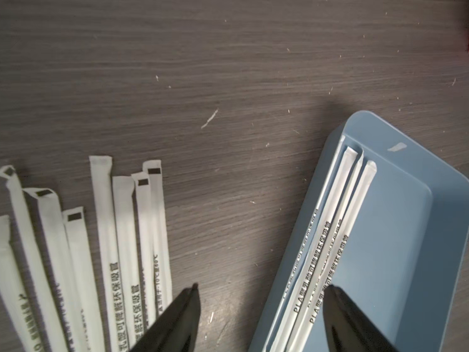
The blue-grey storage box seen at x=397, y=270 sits 23 cm from the gripper's fingertips.
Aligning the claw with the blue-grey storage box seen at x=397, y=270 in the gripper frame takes 17 cm right and 11 cm down.
